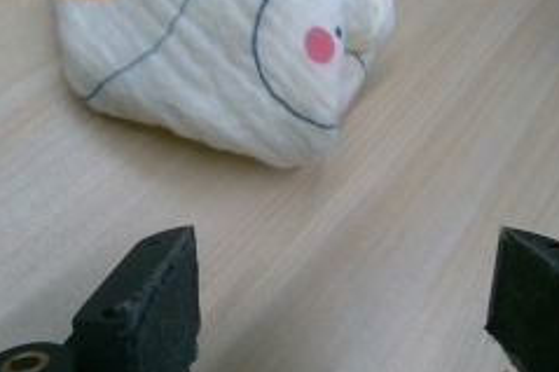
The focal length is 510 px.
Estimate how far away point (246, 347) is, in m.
0.13
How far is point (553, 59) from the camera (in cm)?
22.7
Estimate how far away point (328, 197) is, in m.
0.16
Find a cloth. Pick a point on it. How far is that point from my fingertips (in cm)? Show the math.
Where the fingertips would meet: at (345, 265), depth ≈ 11.4 cm
Cloth: at (221, 40), depth ≈ 12.1 cm
Ahead = object depth - fingertip depth = 12.1 - 11.4 = 0.7 cm
Right of the fingertips ≈ -2.9 cm
Down from the fingertips ≈ -5.3 cm
Distance = √(ahead² + right² + down²) = √(0.7² + (-2.9)² + (-5.3)²) = 6.1 cm
